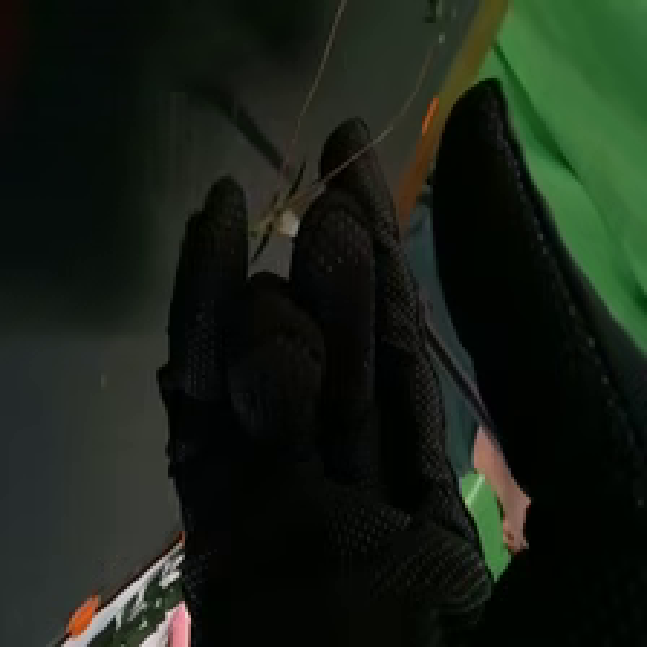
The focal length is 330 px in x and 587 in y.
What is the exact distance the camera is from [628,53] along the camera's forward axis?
106.2 centimetres

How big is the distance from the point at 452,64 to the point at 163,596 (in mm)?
380

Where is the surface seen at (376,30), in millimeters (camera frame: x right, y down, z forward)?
(30, -97, 192)

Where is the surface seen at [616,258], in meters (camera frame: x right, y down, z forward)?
(1.109, -0.135, 1.236)

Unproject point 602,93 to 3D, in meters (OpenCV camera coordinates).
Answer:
(0.954, -0.443, 1.120)

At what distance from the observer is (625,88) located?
1083mm

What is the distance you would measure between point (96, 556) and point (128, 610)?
0.201 feet

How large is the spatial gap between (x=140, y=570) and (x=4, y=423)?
0.140m

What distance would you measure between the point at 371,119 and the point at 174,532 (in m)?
0.229

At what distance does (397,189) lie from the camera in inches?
13.51

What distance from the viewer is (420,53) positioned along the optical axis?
0.251m

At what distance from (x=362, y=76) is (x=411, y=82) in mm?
80

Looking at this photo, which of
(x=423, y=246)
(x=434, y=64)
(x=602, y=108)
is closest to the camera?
(x=434, y=64)

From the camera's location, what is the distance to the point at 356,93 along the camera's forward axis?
204 mm

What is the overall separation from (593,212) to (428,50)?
1.373 m

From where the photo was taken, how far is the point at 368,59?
198 mm

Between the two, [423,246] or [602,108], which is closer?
[423,246]

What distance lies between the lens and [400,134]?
0.286m

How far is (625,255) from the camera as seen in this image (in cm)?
123.1

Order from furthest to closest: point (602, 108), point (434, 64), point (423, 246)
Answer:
point (602, 108) > point (423, 246) > point (434, 64)

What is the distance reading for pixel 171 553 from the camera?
10.10 inches

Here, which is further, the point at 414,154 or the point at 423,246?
the point at 423,246
